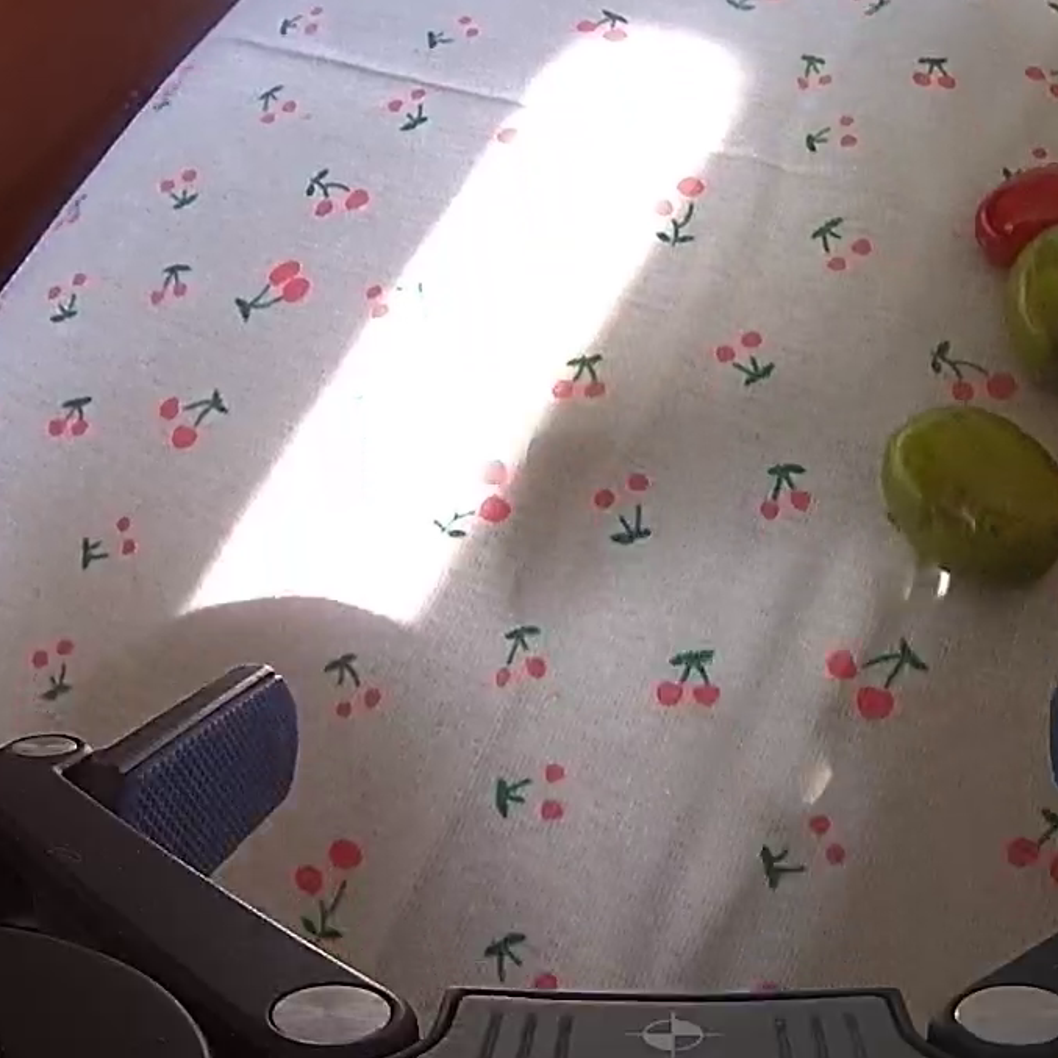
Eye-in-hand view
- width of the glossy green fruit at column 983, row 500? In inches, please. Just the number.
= 1.4
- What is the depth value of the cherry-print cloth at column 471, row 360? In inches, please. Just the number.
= 9.5
